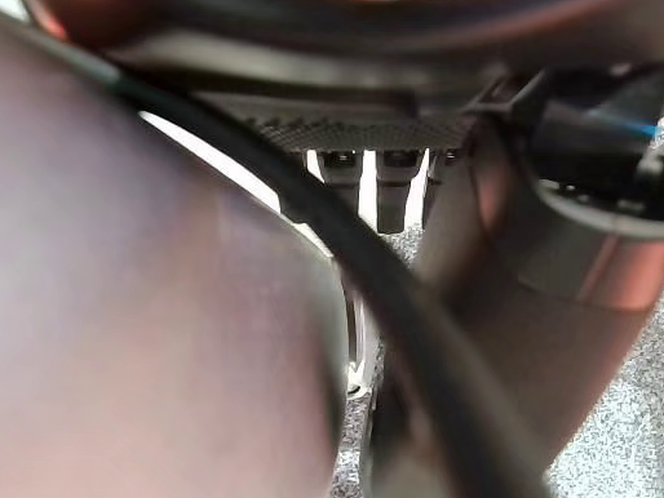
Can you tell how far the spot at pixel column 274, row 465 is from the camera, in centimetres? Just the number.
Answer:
7.6
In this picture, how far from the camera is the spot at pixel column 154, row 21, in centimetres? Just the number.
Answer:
5.7
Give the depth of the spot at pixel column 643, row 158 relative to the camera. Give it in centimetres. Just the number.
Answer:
5.8
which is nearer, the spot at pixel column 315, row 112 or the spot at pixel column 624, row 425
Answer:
spot at pixel column 315, row 112
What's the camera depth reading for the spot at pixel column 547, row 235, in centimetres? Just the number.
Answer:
5.6
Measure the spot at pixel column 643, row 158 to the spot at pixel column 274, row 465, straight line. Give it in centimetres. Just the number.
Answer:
8.4
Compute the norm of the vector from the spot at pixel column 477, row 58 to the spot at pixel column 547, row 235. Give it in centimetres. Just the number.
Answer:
2.8
